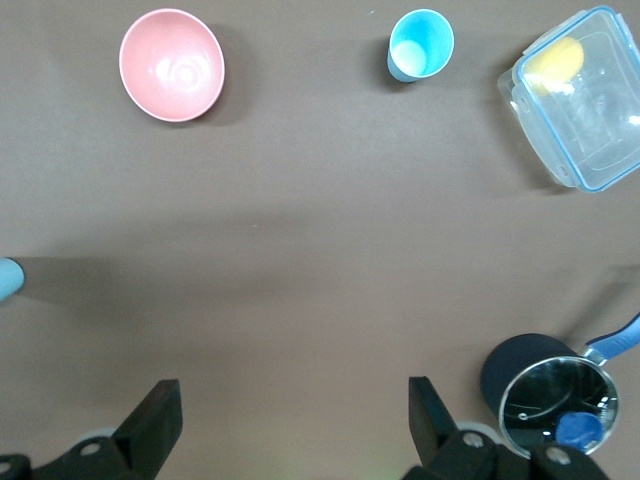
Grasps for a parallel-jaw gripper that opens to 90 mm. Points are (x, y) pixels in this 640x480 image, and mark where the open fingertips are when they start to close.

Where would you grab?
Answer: [[392, 82], [405, 65]]

